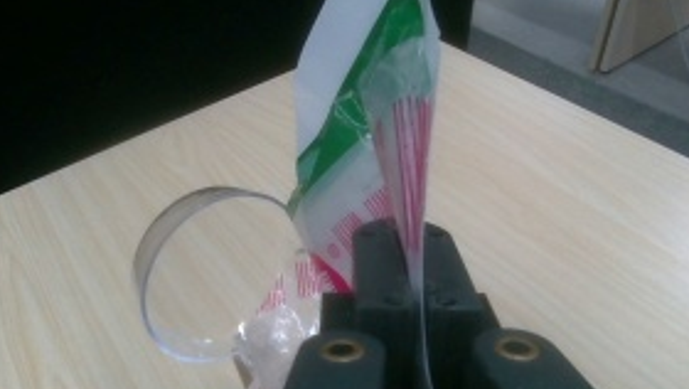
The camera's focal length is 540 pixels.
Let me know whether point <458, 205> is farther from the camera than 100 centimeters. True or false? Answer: False
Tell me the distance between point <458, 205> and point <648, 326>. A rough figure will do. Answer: 17 centimeters
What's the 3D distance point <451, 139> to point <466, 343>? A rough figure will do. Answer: 47 centimeters
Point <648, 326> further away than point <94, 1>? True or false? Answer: False
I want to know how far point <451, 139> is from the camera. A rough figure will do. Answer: 53 centimeters
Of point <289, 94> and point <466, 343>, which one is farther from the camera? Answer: Point <289, 94>
